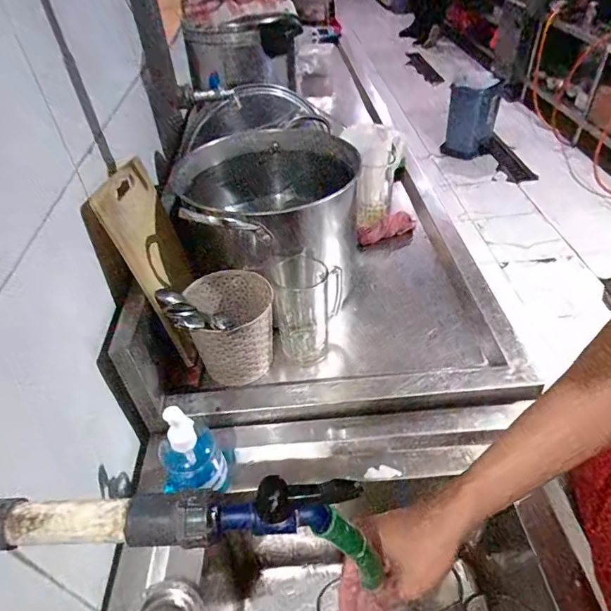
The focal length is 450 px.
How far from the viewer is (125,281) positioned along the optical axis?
0.641m

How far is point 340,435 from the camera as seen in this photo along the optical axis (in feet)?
2.180

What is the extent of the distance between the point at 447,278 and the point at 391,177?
283mm

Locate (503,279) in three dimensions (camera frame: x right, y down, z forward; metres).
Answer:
(1.072, -0.143, 2.435)

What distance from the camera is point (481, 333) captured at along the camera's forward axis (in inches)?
30.97

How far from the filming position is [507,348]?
28.80 inches

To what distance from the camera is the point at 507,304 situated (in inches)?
92.17

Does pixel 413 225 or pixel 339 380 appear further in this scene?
pixel 413 225

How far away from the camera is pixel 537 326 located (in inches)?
87.97

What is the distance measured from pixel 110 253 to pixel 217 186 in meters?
0.323

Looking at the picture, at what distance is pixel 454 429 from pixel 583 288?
2072 mm

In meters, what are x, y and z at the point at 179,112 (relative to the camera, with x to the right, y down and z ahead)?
(-0.239, -0.366, 0.855)

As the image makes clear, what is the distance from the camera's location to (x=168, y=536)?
282mm

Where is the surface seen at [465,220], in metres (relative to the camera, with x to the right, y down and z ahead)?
(0.987, -0.523, 2.774)

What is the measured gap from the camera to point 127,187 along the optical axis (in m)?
0.664

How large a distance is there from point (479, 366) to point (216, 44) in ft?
2.420

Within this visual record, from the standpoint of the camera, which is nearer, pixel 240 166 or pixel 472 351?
pixel 472 351

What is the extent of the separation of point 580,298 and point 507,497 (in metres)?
2.285

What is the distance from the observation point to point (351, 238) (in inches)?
38.82

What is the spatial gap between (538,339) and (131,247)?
2.041 m

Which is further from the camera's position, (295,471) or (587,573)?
(295,471)

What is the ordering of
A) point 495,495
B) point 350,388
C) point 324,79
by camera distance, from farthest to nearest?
1. point 324,79
2. point 350,388
3. point 495,495

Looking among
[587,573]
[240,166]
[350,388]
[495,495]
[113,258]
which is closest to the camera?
[495,495]
